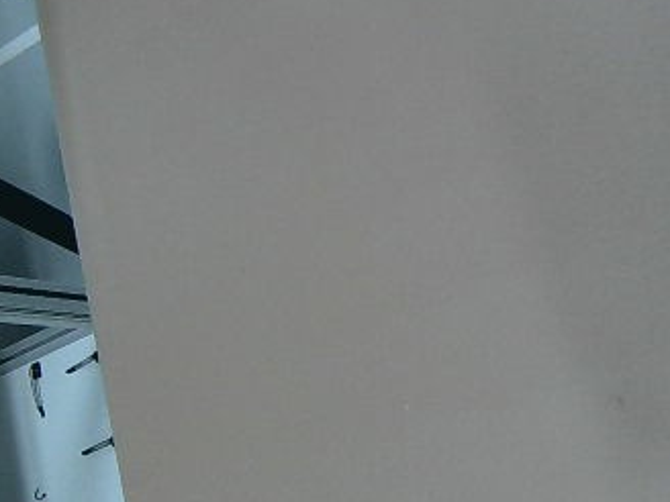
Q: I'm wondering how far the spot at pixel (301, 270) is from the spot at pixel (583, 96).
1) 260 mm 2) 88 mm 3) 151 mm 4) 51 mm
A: 3)
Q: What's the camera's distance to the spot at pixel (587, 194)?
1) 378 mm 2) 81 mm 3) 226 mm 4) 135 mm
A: 1)
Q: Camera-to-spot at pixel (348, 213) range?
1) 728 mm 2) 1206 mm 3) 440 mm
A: 3)
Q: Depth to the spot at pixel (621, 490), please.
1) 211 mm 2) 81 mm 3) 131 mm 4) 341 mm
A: 4)
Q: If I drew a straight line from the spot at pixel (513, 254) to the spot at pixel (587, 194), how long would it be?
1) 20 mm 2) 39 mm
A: 2)
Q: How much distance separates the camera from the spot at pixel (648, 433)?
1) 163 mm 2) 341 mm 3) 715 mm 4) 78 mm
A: 2)
